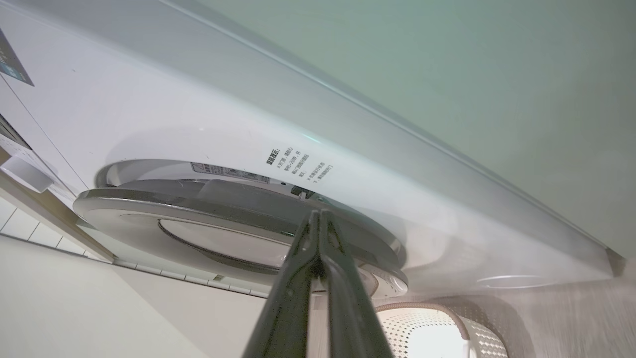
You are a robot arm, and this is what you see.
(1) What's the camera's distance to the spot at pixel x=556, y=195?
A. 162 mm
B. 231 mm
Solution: B
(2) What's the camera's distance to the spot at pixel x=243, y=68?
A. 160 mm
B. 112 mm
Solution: A
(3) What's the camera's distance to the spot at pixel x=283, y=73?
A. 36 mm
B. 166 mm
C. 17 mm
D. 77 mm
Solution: B
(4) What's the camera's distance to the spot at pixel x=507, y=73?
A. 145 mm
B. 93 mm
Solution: A
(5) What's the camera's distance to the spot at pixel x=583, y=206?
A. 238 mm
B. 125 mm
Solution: A
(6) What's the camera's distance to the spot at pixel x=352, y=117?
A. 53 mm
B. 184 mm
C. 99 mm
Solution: B
